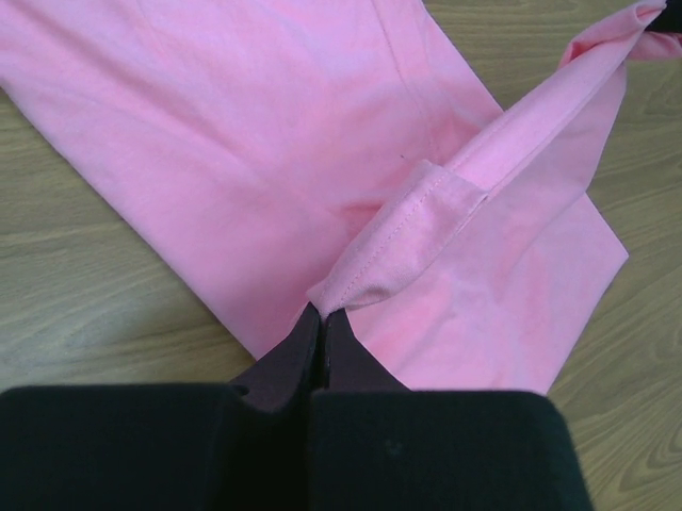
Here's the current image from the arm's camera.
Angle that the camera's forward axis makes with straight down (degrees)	25
